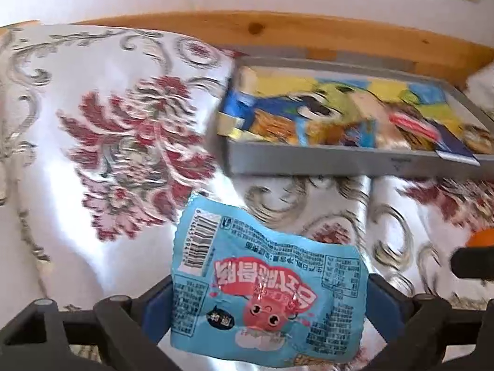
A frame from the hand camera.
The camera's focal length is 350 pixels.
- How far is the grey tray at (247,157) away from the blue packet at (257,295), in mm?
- 212 millimeters
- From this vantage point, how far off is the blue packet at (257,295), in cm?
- 13.6 centimeters
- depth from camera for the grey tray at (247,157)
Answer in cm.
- 33.2 centimeters
